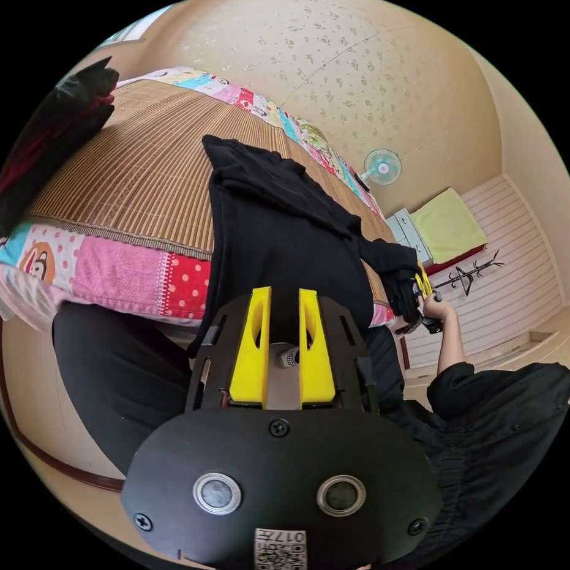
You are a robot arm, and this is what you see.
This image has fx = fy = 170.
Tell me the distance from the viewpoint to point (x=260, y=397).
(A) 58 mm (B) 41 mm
(A)
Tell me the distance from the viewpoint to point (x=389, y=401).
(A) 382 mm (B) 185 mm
(A)
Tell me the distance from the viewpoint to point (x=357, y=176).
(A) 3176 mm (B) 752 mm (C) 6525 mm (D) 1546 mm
(D)
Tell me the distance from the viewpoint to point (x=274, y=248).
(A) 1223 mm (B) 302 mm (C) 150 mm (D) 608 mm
(B)
